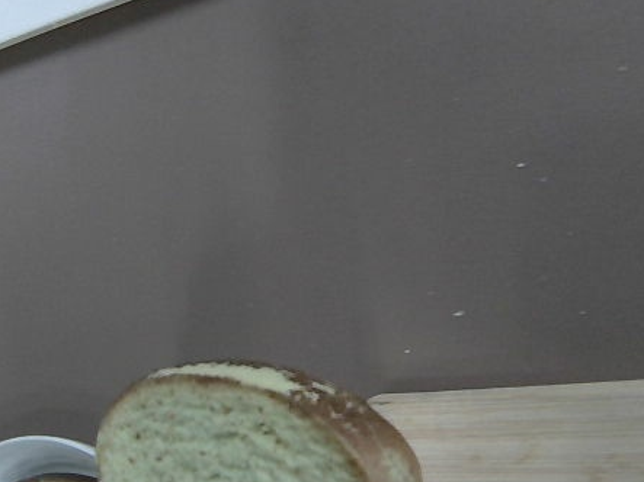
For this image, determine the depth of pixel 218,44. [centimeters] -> It's 34.8 cm away.
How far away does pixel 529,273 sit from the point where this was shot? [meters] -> Around 0.285 m.
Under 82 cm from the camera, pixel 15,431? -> yes
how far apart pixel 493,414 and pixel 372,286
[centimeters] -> roughly 7.7 cm
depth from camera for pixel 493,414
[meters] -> Approximately 0.270 m.
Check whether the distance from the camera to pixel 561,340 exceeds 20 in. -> no
